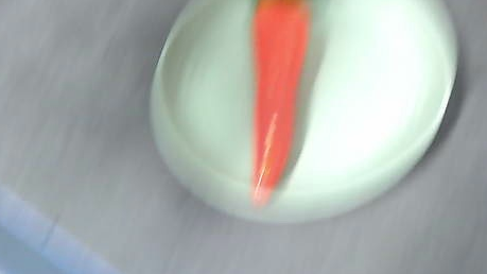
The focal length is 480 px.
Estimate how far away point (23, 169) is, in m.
0.371
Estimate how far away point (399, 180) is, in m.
0.310
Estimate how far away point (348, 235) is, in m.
0.307
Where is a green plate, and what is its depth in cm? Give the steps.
Pixel: (378, 76)
Opposite edges: (152, 100), (453, 79)
Apparent size = √((453 - 152)² + (100 - 79)²) = 302 px
Real size ≈ 21.2 cm
Distance = focal length · real size / apparent size = 480 · 21.2 / 302 = 33.7 cm
